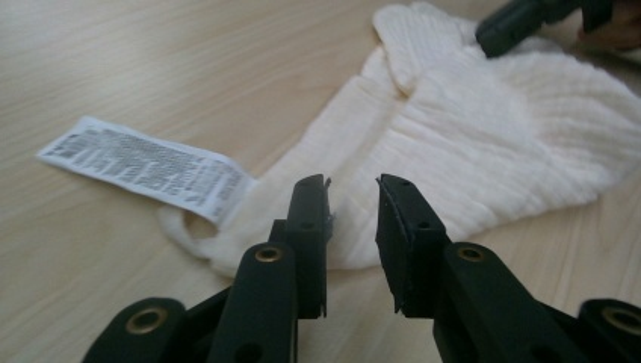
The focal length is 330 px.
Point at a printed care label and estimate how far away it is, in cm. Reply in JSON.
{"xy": [180, 174], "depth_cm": 14.9}
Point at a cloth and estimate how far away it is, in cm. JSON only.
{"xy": [508, 132], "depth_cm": 17.8}
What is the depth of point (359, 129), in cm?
18.5
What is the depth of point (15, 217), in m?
0.126
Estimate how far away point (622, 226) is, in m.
0.177
